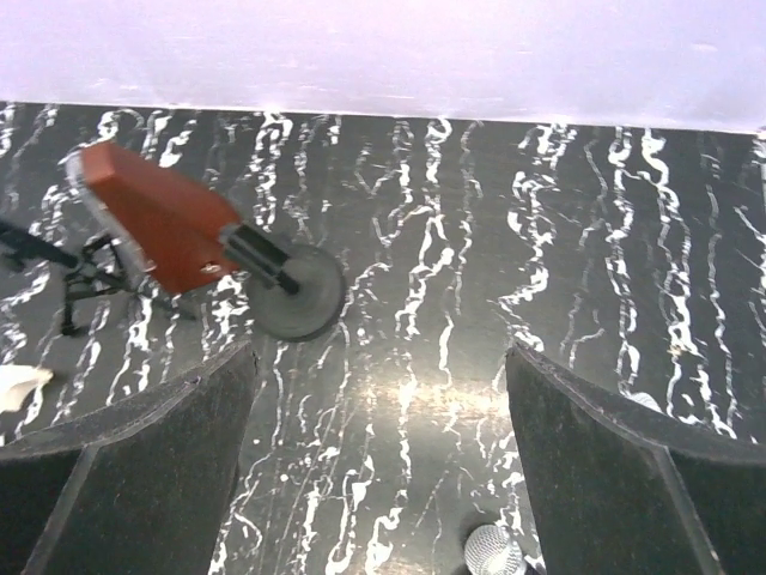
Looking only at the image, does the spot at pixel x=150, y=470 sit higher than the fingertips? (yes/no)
No.
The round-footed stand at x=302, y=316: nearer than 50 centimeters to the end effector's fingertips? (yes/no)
Yes.
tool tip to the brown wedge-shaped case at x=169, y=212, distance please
The brown wedge-shaped case sits 36.5 centimeters from the gripper's fingertips.
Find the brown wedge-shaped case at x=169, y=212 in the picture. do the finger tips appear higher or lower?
In the picture, the finger tips appear lower than the brown wedge-shaped case at x=169, y=212.
